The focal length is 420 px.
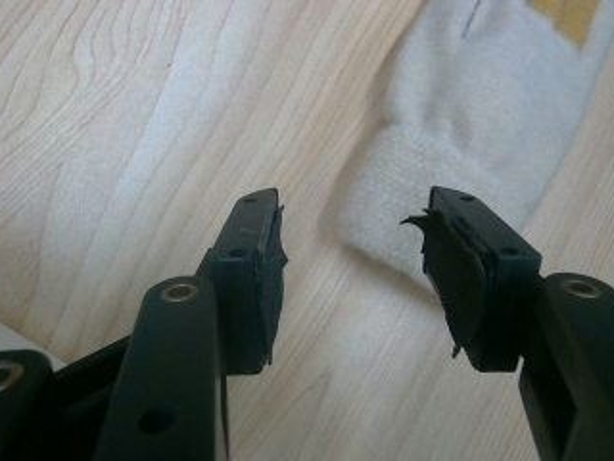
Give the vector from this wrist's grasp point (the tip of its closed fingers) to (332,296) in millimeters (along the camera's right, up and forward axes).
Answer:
(1, -32, 67)

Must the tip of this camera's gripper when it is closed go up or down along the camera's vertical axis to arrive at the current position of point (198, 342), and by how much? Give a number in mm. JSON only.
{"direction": "down", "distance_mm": 22}

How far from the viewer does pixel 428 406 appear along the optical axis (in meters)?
0.17

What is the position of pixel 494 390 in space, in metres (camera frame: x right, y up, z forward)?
(0.081, -0.070, 0.177)

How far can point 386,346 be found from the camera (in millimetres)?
174

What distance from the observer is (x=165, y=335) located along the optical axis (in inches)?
2.59

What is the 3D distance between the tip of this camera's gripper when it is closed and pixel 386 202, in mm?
57

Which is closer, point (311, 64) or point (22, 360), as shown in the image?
point (22, 360)

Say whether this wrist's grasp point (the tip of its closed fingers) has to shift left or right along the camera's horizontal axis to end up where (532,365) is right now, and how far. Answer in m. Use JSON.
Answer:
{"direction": "right", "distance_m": 0.032}

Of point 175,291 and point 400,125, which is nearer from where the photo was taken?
point 175,291

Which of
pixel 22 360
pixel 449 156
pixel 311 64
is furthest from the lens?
pixel 311 64

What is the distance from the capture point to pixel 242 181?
0.18 meters

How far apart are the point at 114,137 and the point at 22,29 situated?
0.06m

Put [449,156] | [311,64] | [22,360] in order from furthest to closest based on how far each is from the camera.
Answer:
[311,64], [449,156], [22,360]

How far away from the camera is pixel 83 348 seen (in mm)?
159

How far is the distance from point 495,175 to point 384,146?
0.155 feet

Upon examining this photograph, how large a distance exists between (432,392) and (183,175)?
0.453 ft

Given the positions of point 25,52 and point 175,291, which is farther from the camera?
point 25,52

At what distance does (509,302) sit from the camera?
7.8 cm

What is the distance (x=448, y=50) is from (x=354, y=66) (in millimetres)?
42

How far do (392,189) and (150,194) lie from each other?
97mm

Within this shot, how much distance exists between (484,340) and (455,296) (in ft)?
0.04

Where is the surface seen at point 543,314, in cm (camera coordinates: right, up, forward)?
(4.2, -1.5, 7.1)

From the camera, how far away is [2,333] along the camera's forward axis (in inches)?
5.97

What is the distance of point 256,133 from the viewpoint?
7.10 inches

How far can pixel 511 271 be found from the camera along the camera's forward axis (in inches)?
2.97

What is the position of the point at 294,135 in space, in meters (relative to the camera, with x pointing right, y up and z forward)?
(-0.005, 0.041, 0.182)
